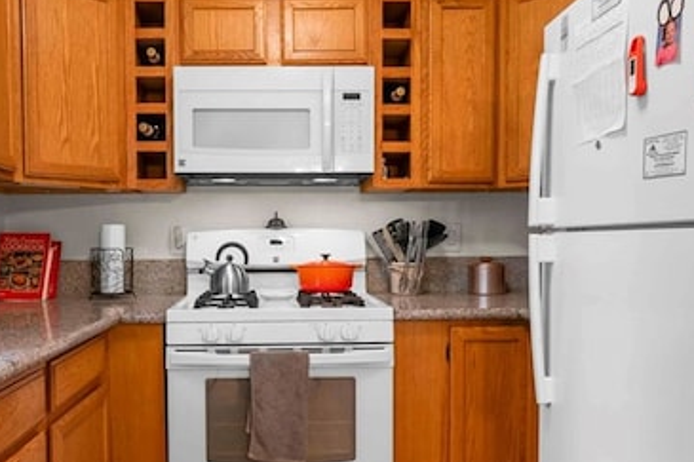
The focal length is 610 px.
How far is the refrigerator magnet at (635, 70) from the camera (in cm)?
118.3
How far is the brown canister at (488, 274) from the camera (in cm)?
259.0
